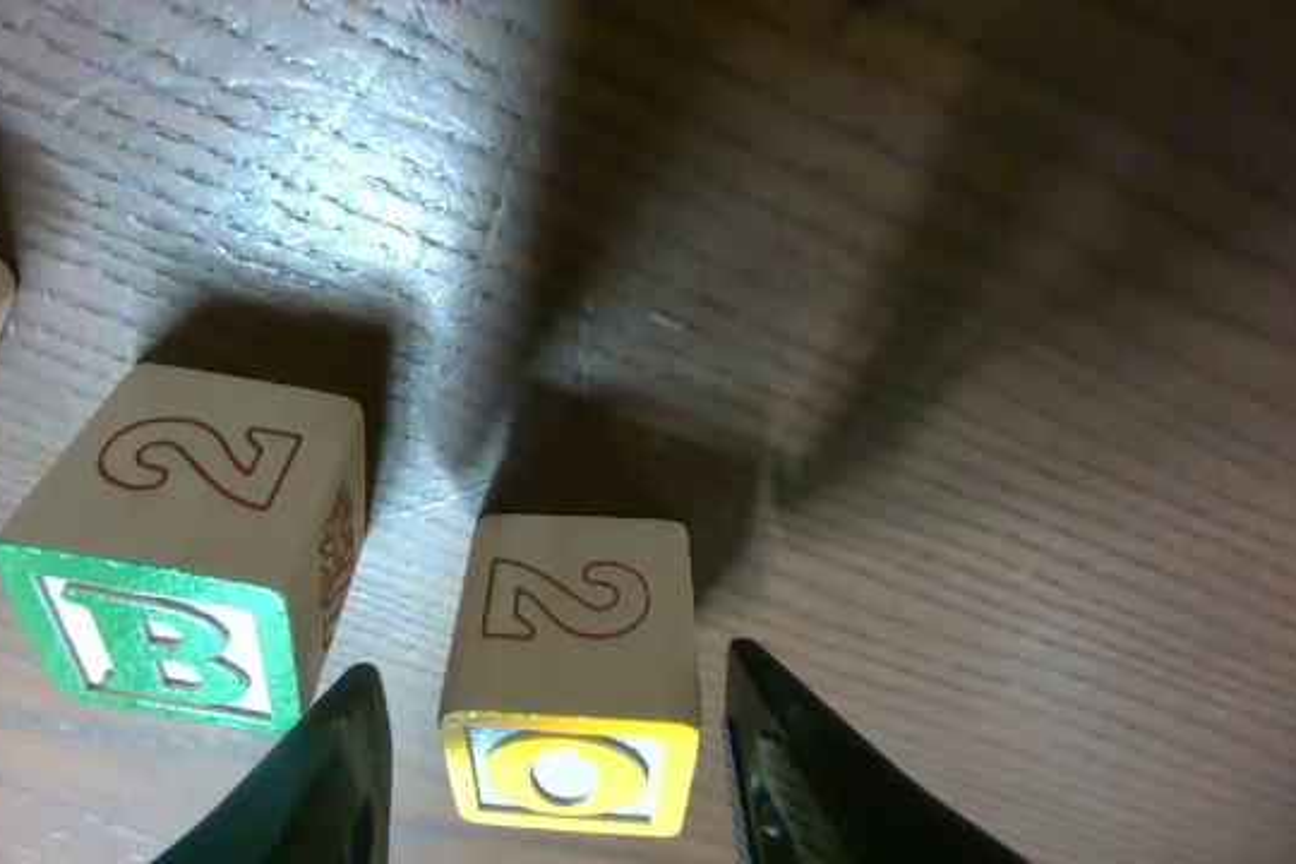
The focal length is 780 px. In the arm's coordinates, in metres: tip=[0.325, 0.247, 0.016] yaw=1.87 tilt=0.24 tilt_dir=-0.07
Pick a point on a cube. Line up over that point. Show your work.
Cube: pixel (570, 709)
Going straight down, the gripper lands at: (531, 714)
Gap right in the picture ≈ 0.005 m
Gap up in the picture ≈ 0.012 m
Picture right, in the arm's axes = (cos(yaw), sin(yaw)) = (cos(1.87), sin(1.87)) = (-0.295, 0.956)
Picture up, in the arm's axes = (-sin(yaw), cos(yaw)) = (-0.956, -0.295)
Move = gap right * picture right + gap up * picture up = 0.005 * (-0.295, 0.956) + 0.012 * (-0.956, -0.295) = (-0.013, 0.001) m
New position = tip + move = (0.325, 0.247) + (-0.013, 0.001) = (0.312, 0.248) m
Length of the move = sqrt((-0.013)^2 + 0.001^2) = 0.013 m
Lined up before moving (within 0.02 m)? 0.013 < 0.02, so yes
